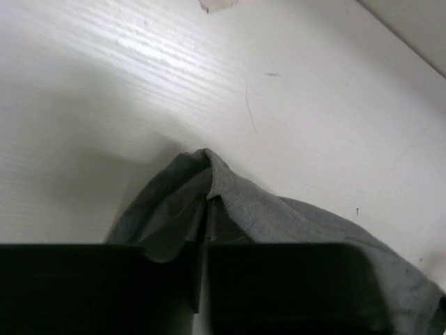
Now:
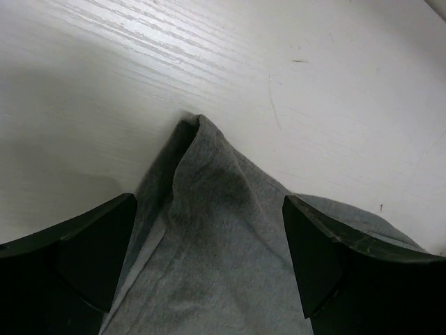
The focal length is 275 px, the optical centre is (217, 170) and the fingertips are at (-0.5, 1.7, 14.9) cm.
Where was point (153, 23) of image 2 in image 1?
[144, 40]
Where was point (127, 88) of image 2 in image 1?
[121, 96]
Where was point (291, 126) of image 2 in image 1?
[267, 132]
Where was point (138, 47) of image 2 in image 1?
[131, 61]
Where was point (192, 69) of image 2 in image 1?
[178, 80]
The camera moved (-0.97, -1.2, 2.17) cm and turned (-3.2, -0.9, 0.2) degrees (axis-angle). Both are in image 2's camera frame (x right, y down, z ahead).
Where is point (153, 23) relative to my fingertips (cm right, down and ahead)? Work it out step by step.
Match in image 1: (144, 40)
Lens distortion: small
With the camera's turn undone = (144, 40) rotated by (3.2, 0.9, -0.2) degrees = (146, 22)
Shift in x = 146 − 153 = -7 px, too small to triangulate
Depth ≈ 14.3 cm
Right of the camera = (x − centre x) × depth ÷ focal length = (153 − 217) × 14.3 ÷ 275 = -3.3 cm
Down from the camera = (y − centre y) × depth ÷ focal length = (23 − 170) × 14.3 ÷ 275 = -7.6 cm
Offset = (right, down, depth) − fingertips = (-3.3, -7.6, 14.3) − (-0.5, 1.7, 14.9) = (-2.8, -9.3, -0.6) cm
Would the fingertips close on that exact spot? no
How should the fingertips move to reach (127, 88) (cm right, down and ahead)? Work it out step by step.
Match in image 1: (121, 96)
Lens distortion: small
With the camera's turn undone = (121, 96) rotated by (3.2, 0.9, -0.2) degrees = (124, 80)
Shift in y = 80 − 88 = -8 px, too small to triangulate
Depth ≈ 15.1 cm
Right of the camera = (x − centre x) × depth ÷ focal length = (127 − 217) × 15.1 ÷ 275 = -4.9 cm
Down from the camera = (y − centre y) × depth ÷ focal length = (88 − 170) × 15.1 ÷ 275 = -4.5 cm
Offset = (right, down, depth) − fingertips = (-4.9, -4.5, 15.1) − (-0.5, 1.7, 14.9) = (-4.4, -6.2, 0.2) cm
Would the fingertips close on that exact spot? no
